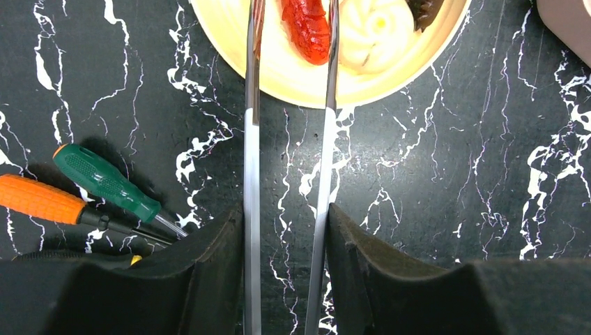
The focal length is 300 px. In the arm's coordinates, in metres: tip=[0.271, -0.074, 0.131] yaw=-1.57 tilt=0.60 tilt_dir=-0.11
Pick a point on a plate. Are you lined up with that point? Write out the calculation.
Plate: pixel (292, 79)
Spot straight below the gripper: (277, 153)
Error right in the image ≈ 0.012 m
Error up in the image ≈ 0.060 m
Image right, in the arm's axes = (cos(yaw), sin(yaw)) = (cos(-1.57), sin(-1.57)) = (0.001, -1.000)
Image up, in the arm's axes = (-sin(yaw), cos(yaw)) = (1.000, 0.001)
Move = error right × image right + error up × image up = 0.012 × (0.001, -1.000) + 0.060 × (1.000, 0.001) = (0.060, -0.012) m
Goal = tip + move = (0.271, -0.074) + (0.060, -0.012) = (0.331, -0.086) m
Distance to move = √(0.060² + (-0.012)²) = 0.061 m
Lined up (within 0.02 m)? 0.061 ≥ 0.02, so no
